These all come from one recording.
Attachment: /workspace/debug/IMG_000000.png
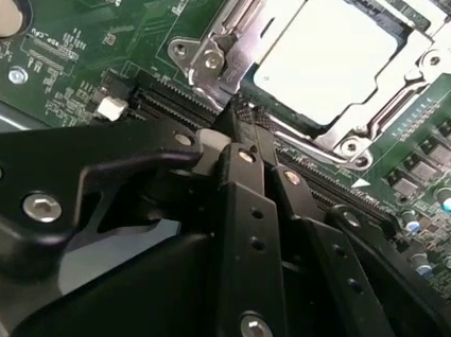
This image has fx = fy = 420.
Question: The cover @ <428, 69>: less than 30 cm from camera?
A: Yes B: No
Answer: A: Yes

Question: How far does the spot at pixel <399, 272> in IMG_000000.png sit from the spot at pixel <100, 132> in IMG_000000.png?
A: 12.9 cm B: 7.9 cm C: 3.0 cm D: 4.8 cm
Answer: B: 7.9 cm

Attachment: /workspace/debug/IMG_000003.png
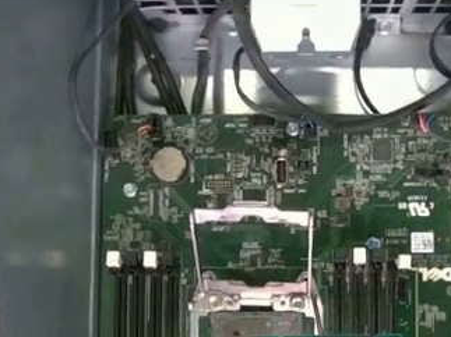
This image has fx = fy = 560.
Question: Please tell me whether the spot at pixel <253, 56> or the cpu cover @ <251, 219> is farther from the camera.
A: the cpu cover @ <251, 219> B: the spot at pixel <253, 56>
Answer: A: the cpu cover @ <251, 219>

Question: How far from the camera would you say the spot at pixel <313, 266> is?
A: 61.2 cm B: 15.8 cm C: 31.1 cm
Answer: C: 31.1 cm

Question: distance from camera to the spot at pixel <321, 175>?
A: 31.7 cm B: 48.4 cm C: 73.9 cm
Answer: A: 31.7 cm

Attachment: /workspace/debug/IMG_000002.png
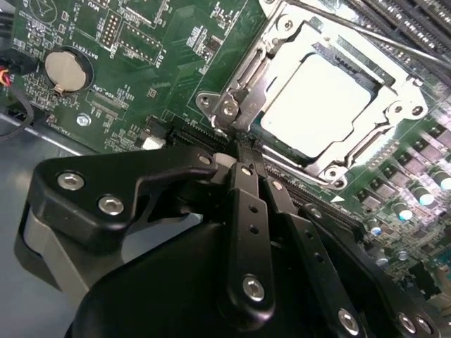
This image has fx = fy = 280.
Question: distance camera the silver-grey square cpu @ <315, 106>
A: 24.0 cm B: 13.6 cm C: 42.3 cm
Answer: B: 13.6 cm

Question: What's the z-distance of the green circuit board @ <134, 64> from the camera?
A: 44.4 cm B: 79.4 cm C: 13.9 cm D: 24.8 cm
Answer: C: 13.9 cm

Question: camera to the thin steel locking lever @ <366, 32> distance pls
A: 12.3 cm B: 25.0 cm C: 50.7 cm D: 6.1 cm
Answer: A: 12.3 cm

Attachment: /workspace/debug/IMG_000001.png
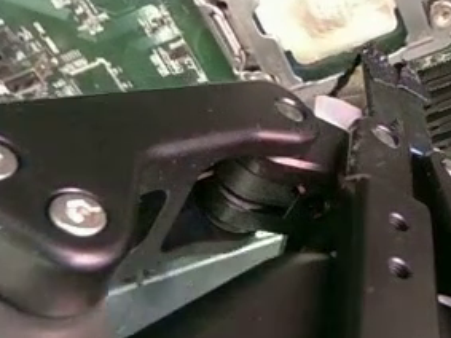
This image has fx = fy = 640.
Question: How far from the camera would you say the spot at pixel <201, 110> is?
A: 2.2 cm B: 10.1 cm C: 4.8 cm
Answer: B: 10.1 cm

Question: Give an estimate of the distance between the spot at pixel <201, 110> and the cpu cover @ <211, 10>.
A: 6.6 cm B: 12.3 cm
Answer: B: 12.3 cm

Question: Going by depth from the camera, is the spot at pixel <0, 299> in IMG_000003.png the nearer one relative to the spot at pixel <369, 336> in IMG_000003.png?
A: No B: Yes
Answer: A: No

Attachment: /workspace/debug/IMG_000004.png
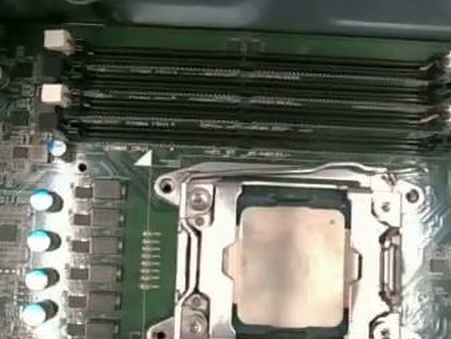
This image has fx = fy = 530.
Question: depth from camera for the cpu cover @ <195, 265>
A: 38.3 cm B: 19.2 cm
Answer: B: 19.2 cm

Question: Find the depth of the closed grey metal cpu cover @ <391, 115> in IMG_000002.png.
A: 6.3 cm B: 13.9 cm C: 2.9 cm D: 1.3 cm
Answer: B: 13.9 cm

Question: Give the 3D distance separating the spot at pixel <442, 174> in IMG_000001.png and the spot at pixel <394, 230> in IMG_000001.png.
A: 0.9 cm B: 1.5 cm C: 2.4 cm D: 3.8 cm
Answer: D: 3.8 cm

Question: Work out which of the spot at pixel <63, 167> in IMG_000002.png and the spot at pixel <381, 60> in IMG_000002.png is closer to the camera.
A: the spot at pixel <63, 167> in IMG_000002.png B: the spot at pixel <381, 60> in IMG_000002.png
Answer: A: the spot at pixel <63, 167> in IMG_000002.png

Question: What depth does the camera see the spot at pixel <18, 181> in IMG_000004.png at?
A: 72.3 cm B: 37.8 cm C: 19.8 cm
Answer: C: 19.8 cm

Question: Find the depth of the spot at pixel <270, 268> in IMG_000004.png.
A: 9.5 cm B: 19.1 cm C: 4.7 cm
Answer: B: 19.1 cm

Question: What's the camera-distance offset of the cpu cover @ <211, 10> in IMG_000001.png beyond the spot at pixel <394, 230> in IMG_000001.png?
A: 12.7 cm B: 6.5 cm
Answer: A: 12.7 cm

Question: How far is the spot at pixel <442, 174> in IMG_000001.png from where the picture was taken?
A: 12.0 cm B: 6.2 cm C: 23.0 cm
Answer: A: 12.0 cm

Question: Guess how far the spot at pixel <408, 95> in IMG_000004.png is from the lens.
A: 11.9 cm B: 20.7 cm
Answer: B: 20.7 cm

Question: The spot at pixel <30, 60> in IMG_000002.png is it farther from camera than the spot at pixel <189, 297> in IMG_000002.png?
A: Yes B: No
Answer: A: Yes

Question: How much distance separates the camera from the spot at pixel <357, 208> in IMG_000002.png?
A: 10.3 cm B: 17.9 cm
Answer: B: 17.9 cm

